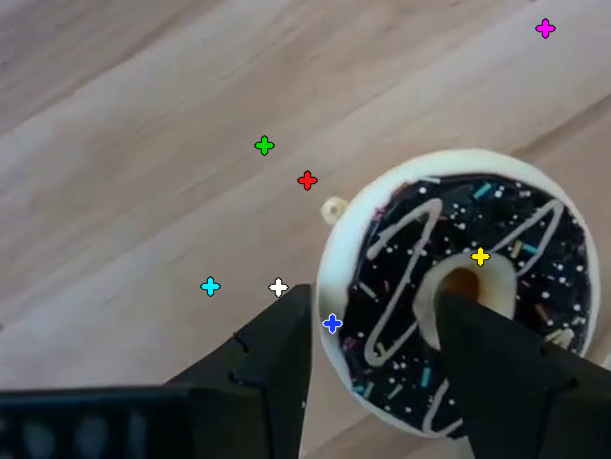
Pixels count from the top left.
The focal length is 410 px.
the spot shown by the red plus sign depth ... 4.8 inches
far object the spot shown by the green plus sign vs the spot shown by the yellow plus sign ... The spot shown by the green plus sign
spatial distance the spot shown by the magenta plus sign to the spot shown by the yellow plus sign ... 3.0 inches
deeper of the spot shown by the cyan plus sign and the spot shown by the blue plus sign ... The spot shown by the cyan plus sign
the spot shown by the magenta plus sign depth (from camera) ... 4.7 inches
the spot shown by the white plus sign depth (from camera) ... 5.0 inches
